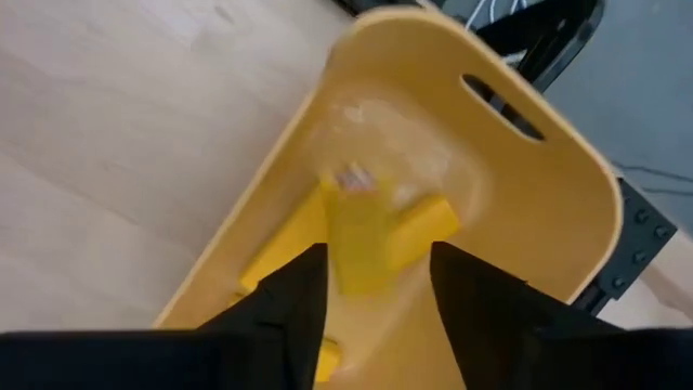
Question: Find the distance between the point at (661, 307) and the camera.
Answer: 26 cm

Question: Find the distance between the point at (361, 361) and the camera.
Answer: 22 cm

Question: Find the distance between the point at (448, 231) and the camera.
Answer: 20 cm

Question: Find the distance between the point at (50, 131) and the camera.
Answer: 17 cm

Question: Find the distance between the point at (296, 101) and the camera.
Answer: 19 cm

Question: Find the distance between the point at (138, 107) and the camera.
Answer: 18 cm

